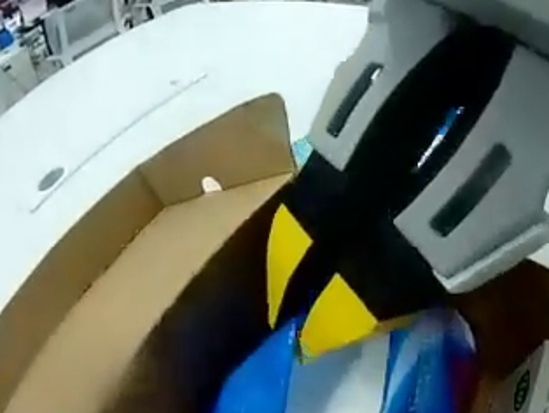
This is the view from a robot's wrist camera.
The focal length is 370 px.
how far the spot at x=541, y=67 from the spot at x=472, y=280
[a] 2.2 inches [b] 3.8 inches
Answer:
a
how far the spot at x=317, y=133 from the spot at x=509, y=35
[a] 0.9 inches [b] 1.6 inches [c] 4.2 inches [d] 2.6 inches
Answer:
d
how far the spot at x=81, y=151 from the spot at x=427, y=259
[a] 48.1 inches [b] 79.5 inches [c] 17.6 inches [d] 29.1 inches
Answer:
c
Work out how far the spot at x=541, y=67 is from the camera's viewpoint.
[a] 2.5 inches [b] 3.9 inches
Answer:
a
Is it the case that the spot at x=264, y=389 is closer to the camera than the spot at x=509, y=35?
[a] No [b] Yes
Answer:
a
Is the camera more than 1.4 inches away from the spot at x=427, y=259?
[a] No [b] Yes
Answer:
b
Can you tell how far the spot at x=472, y=280 is from the camera?
[a] 1.8 inches [b] 8.9 inches [c] 3.1 inches [d] 5.2 inches
Answer:
c
please estimate depth for the spot at x=81, y=151
[a] 8.1 inches [b] 68.4 inches [c] 33.5 inches [d] 16.4 inches
Answer:
d
